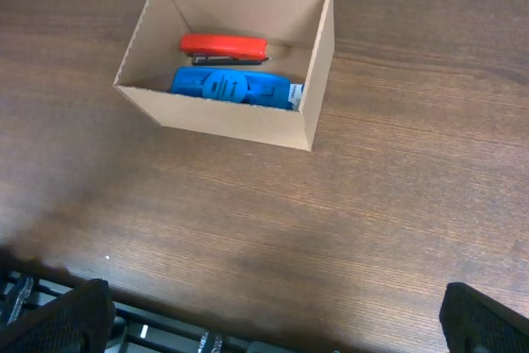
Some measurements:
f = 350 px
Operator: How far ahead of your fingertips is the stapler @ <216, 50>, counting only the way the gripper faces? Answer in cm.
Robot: 35.5 centimeters
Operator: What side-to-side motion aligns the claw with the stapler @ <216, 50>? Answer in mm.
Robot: left by 76 millimeters
